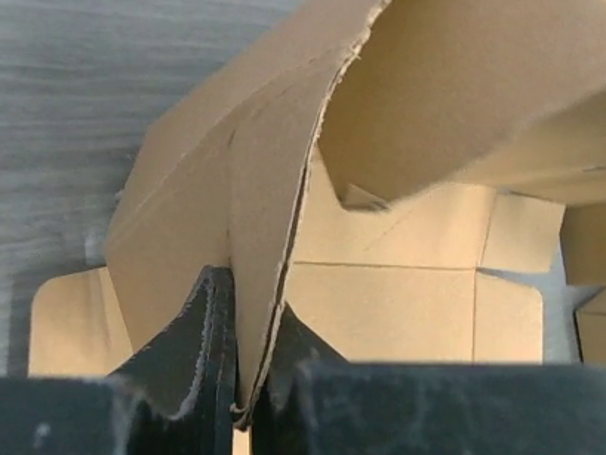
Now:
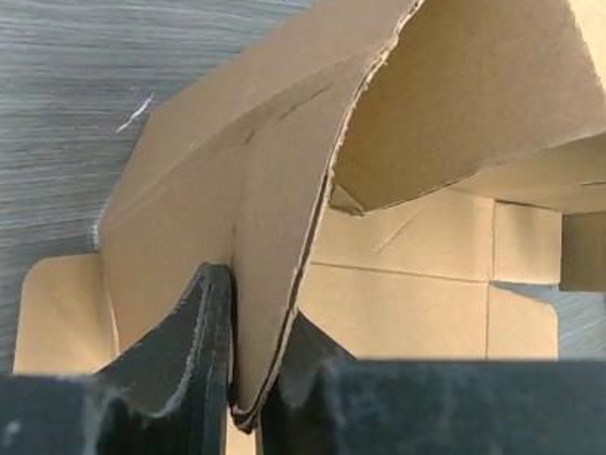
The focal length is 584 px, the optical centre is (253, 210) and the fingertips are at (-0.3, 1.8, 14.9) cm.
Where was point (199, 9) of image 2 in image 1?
[180, 24]
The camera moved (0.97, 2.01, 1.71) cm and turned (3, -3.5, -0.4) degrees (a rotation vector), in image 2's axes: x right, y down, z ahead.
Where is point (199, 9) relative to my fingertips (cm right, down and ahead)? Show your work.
Match in image 1: (180, 24)
Lens distortion: small
Without the rotation = (180, 24) rotated by (-3, 3.5, 0.4) degrees = (218, 58)
Disparity in y = 58 - 9 = 49 px
Pixels from centre = 58 - 210 = -152 px
Depth = (focal length * move down - pixels from centre * move ahead) / disparity = (584 * 2.01 - (-152) * 1.71) / 49 = (1173.84 - (-259.92)) / 49 = 1433.76 / 49 = 29.3 cm
Right of the camera = (x - centre x) * depth / focal length = (199 - 253) * 29.3 / 584 = -2.7 cm
Down from the camera = (y - centre y) * depth / focal length = (9 - 210) * 29.3 / 584 = -10.1 cm
Offset = (right, down, depth) - fingertips = (-2.7, -10.1, 29.3) - (-0.3, 1.8, 14.9) = (-2.4, -11.9, 14.4) cm
Is that point where the fingertips would close? no
